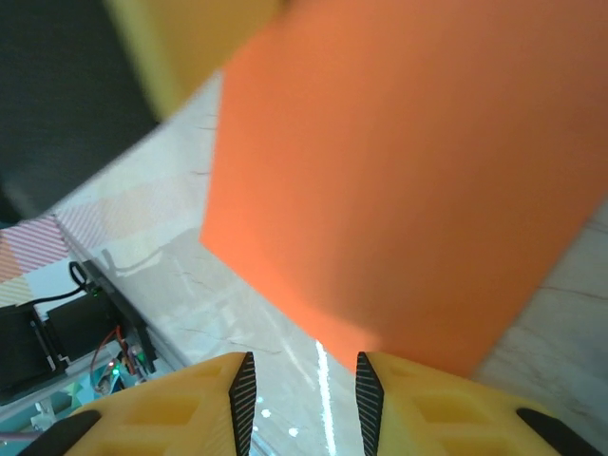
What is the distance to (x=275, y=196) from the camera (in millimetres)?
115

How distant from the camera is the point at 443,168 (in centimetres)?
7.0

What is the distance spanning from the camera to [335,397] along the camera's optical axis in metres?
0.133

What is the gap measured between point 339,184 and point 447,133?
0.101 feet

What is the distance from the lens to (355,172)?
0.087m

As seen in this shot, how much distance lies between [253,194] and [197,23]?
63 millimetres

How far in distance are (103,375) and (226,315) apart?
33.8cm

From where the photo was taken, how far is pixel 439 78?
2.54 inches

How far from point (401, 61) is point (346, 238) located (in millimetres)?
45

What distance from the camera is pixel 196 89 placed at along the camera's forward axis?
0.070 m

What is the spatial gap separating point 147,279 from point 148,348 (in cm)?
12.1

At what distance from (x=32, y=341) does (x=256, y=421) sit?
28.3cm

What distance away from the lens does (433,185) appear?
0.073m

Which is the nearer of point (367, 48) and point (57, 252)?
point (367, 48)

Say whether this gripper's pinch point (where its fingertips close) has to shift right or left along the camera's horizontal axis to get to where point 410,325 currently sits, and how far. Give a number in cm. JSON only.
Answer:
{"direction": "right", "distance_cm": 2.6}

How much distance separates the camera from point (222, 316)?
7.46 inches

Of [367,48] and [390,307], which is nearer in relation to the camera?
[367,48]

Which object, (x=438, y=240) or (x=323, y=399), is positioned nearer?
(x=438, y=240)

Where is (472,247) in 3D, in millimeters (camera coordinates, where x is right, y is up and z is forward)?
(33, -3, 71)

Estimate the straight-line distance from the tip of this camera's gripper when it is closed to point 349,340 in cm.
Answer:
2.5

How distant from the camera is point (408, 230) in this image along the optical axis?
81 millimetres

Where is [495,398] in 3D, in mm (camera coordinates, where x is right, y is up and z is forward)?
(34, -30, 65)

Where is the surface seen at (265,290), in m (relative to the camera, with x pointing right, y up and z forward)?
(-0.013, -0.023, 0.143)

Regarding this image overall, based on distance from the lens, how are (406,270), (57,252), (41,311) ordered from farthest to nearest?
(57,252) > (41,311) > (406,270)

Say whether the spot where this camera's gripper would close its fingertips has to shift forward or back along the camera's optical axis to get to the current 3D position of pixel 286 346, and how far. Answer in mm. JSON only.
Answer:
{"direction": "forward", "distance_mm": 54}

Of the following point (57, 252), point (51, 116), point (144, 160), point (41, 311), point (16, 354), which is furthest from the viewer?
point (57, 252)

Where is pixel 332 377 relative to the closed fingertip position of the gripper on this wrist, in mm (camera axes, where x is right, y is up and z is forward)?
(10, -16, 37)
